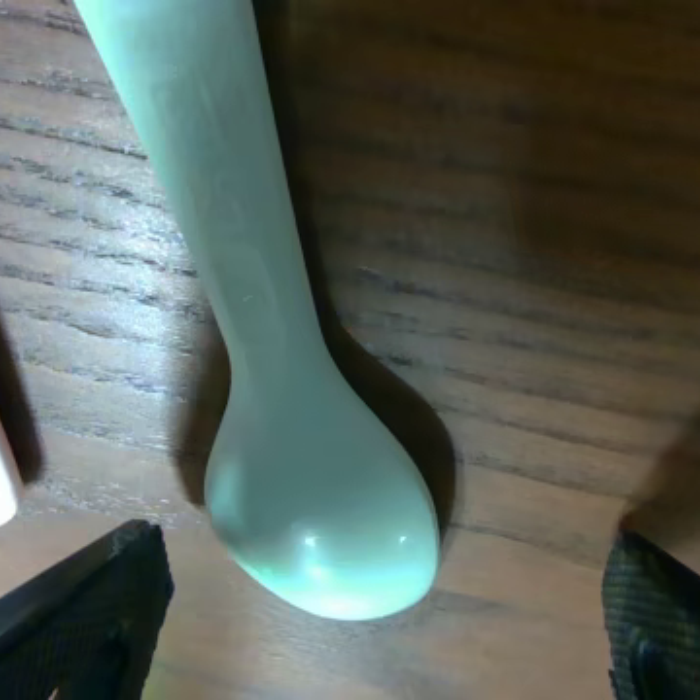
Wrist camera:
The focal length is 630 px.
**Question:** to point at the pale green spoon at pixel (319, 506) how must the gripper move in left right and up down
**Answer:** left 8 millimetres and up 14 millimetres

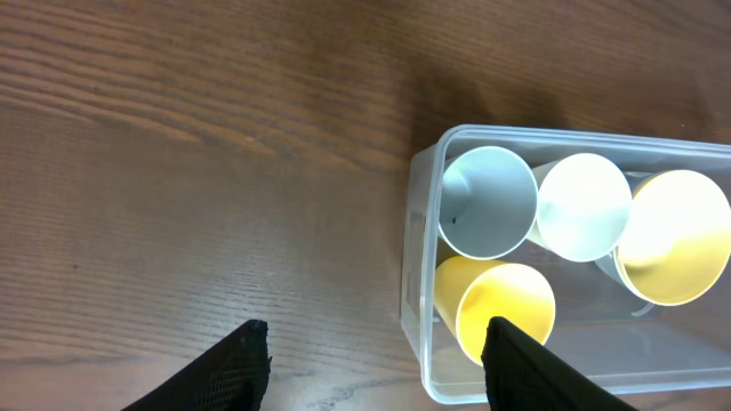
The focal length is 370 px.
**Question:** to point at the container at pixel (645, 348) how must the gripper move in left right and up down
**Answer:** right 277 millimetres and down 219 millimetres

